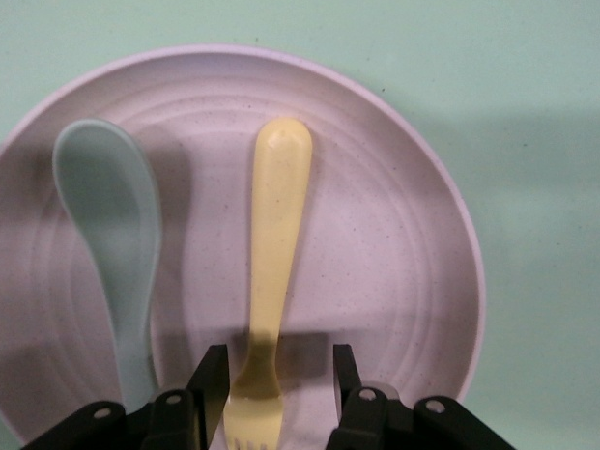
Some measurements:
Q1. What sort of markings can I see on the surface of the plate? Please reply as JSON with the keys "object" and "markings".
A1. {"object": "plate", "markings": ["concentric rings", "small speckles"]}

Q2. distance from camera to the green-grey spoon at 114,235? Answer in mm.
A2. 149

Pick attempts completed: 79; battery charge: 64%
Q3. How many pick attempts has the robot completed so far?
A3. 79 pick attempts

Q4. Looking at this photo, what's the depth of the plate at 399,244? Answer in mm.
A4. 159

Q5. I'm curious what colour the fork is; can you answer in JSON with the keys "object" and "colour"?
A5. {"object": "fork", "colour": "yellow"}

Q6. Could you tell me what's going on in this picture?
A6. A black two-fingered gripper is positioned over a plate that has a spoon and a fork lying on it, on a pale green surface.

